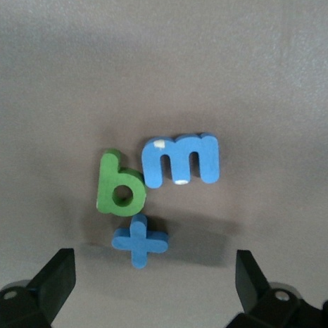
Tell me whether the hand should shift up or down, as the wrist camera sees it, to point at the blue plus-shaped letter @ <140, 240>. Up
